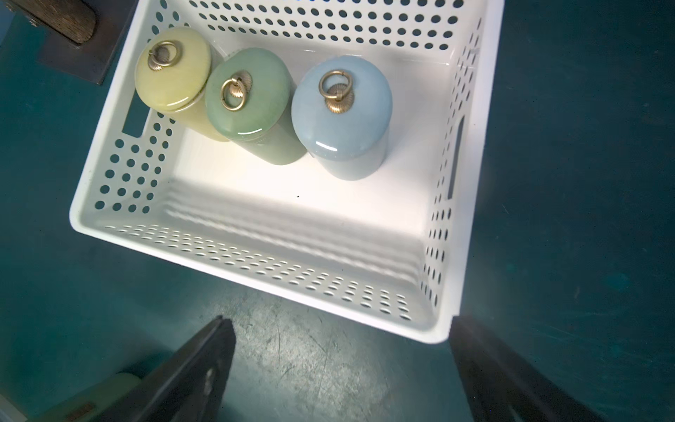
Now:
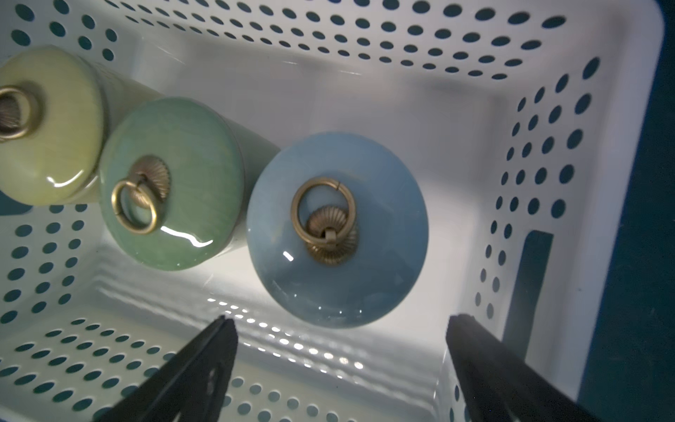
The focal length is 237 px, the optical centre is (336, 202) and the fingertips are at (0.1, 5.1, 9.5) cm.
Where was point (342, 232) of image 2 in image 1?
[344, 92]
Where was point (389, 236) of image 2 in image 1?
[370, 98]
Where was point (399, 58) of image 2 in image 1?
[381, 38]
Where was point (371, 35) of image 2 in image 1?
[362, 22]
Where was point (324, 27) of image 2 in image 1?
[335, 20]
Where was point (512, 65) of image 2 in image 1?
[448, 36]
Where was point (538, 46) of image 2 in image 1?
[456, 20]
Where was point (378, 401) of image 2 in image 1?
[373, 277]
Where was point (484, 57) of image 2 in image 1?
[430, 31]
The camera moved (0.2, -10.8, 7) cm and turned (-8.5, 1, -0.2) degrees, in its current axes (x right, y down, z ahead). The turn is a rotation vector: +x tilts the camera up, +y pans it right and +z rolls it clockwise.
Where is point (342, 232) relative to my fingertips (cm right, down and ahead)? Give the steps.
Same point in image 1: (344, 92)
Lens distortion: small, but non-square pixels can throw off triangulation
Depth: about 8.5 cm
Right of the camera = (x - centre x) * depth / focal length = (342 - 336) * 8.5 / 237 = 0.2 cm
Down from the camera = (y - centre y) * depth / focal length = (232 - 202) * 8.5 / 237 = 1.1 cm
Offset = (right, down, depth) - fingertips = (0.2, 1.1, 8.5) - (0.1, 5.1, 9.5) = (0.1, -4.0, -1.0) cm
Between the fingers? no
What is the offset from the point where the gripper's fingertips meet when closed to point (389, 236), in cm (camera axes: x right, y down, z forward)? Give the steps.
Same point in image 1: (370, 98)
Lens distortion: small, but non-square pixels can throw off triangulation
Depth: about 9.2 cm
Right of the camera = (x - centre x) * depth / focal length = (389 - 336) * 9.2 / 237 = 2.1 cm
Down from the camera = (y - centre y) * depth / focal length = (236 - 202) * 9.2 / 237 = 1.3 cm
Offset = (right, down, depth) - fingertips = (2.1, 1.3, 9.2) - (0.1, 5.1, 9.5) = (2.0, -3.8, -0.3) cm
Between the fingers? no
